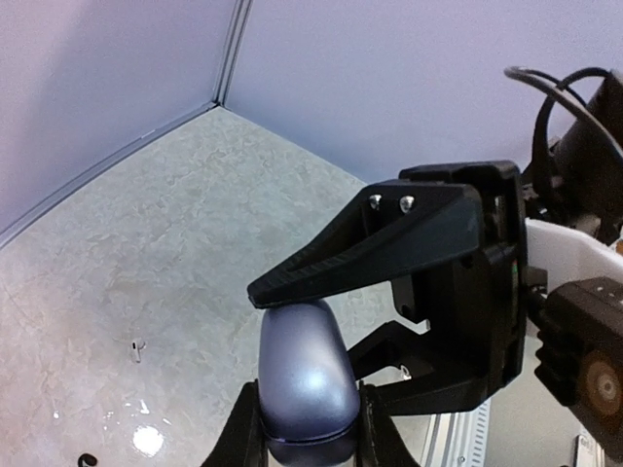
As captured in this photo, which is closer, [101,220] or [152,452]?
[152,452]

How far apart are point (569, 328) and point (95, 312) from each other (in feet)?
1.574

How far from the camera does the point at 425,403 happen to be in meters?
0.109

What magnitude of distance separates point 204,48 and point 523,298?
2.654 ft

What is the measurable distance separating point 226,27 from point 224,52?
0.075 meters

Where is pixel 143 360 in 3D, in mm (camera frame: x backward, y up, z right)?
(-362, -166, -209)

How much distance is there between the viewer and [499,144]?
2.236 ft

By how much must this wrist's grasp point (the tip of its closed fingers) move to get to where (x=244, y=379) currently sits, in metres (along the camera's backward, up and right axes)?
(-0.302, -0.143, -0.083)

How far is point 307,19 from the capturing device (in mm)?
679

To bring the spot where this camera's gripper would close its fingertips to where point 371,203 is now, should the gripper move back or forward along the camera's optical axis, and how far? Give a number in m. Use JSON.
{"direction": "forward", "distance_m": 0.042}

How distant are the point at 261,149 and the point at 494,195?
27.30 inches

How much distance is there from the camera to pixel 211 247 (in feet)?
1.706

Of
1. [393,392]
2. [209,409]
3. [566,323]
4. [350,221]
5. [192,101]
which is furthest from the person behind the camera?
[192,101]

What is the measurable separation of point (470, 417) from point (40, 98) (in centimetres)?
84.9

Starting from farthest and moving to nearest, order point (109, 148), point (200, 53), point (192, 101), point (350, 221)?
1. point (192, 101)
2. point (200, 53)
3. point (109, 148)
4. point (350, 221)

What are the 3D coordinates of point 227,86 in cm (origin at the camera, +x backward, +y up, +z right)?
(-85.8, 40.4, -22.9)

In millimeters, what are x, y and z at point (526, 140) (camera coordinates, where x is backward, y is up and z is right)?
(-647, 209, 512)

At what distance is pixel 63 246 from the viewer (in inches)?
16.30

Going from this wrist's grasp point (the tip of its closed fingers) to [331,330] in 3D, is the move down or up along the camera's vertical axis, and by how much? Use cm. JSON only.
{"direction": "up", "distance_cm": 2.2}

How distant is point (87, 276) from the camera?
0.401 metres

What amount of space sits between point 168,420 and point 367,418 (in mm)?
358

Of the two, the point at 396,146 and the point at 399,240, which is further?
the point at 396,146

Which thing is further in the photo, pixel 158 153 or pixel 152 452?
pixel 158 153

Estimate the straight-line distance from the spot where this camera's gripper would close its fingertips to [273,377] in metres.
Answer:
0.023

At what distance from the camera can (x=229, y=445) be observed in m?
0.061

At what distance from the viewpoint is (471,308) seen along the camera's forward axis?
0.115 metres

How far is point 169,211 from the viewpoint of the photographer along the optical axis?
0.538 metres
